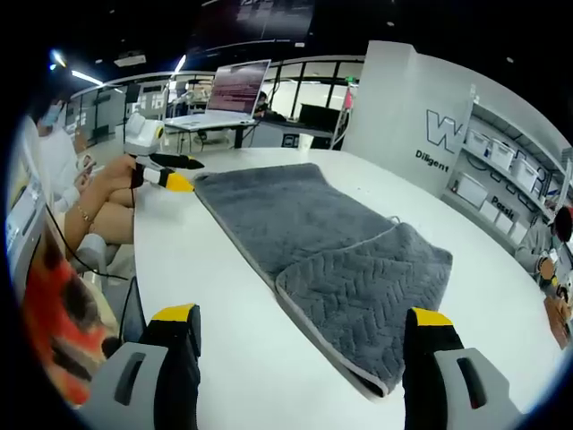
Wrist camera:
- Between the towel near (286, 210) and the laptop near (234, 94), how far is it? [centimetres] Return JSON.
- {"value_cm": 58.0}
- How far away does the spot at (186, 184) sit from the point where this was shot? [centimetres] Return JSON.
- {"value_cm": 25.9}
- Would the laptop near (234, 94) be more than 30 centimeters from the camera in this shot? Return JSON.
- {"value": true}
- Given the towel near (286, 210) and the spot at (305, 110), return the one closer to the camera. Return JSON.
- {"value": "towel near (286, 210)"}
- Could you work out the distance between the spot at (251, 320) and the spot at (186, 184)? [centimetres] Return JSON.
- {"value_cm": 22.2}
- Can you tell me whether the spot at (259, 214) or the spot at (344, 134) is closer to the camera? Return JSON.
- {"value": "spot at (259, 214)"}
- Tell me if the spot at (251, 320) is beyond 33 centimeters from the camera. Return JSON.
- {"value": false}
